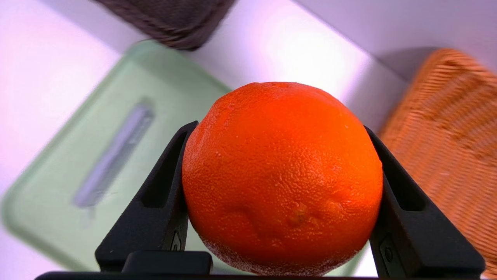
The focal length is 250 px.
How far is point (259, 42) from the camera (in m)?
0.34
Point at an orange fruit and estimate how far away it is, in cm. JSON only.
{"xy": [284, 173], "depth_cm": 6.8}
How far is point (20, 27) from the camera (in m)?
0.31
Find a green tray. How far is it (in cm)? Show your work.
Location: (68, 197)
Edges: (39, 249), (181, 55)
Apparent size = √((181 - 39)² + (249 - 55)²) = 240 px
Physical size ≈ 27.2 cm
Depth = focal length · physical size / apparent size = 250 · 27.2 / 240 = 28.3 cm
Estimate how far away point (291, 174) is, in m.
0.07
